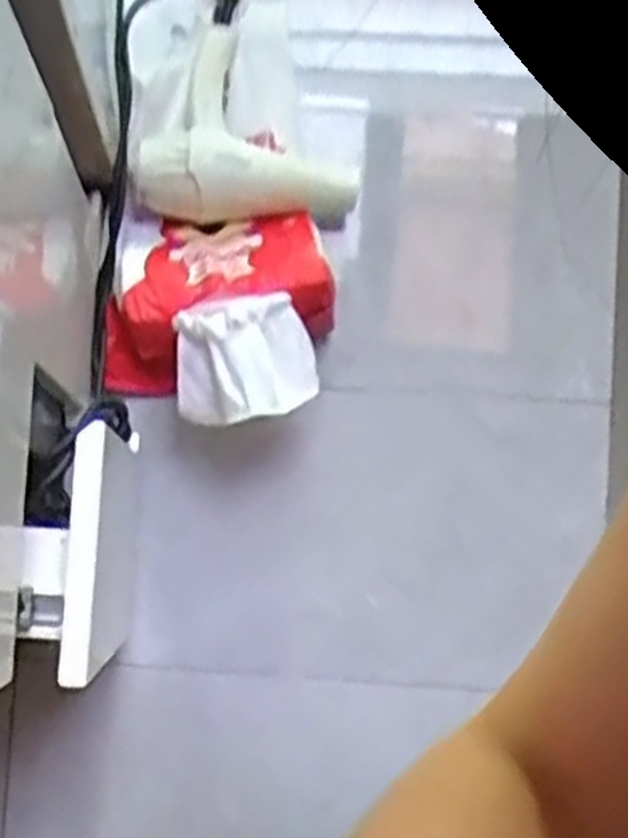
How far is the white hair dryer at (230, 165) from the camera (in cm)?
112.7
